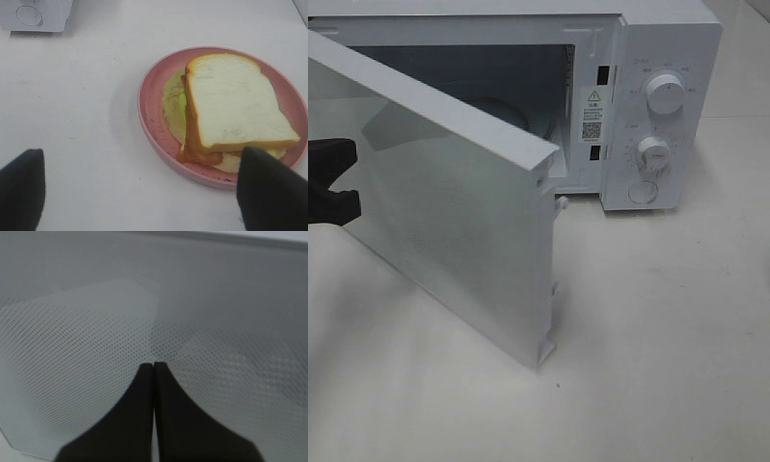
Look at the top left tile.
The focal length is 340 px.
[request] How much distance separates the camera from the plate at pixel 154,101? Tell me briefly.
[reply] It's 17.1 inches away.
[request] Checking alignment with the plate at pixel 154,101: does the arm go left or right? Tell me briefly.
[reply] The answer is right.
